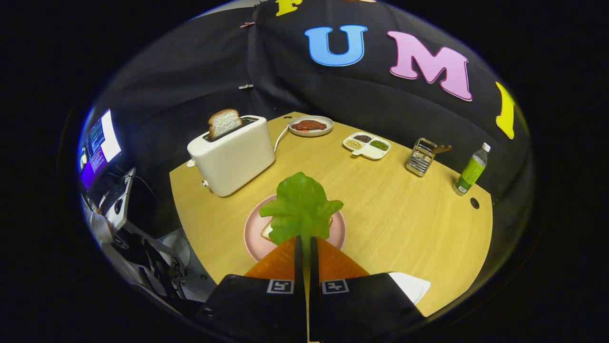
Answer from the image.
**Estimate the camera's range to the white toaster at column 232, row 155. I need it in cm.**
34 cm

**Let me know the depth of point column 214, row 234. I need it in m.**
0.30 m

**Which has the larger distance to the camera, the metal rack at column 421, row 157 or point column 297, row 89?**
Point column 297, row 89

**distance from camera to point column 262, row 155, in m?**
0.42 m

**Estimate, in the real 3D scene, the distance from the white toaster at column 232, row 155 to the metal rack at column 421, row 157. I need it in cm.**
54 cm

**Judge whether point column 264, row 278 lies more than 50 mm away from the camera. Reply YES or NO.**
YES

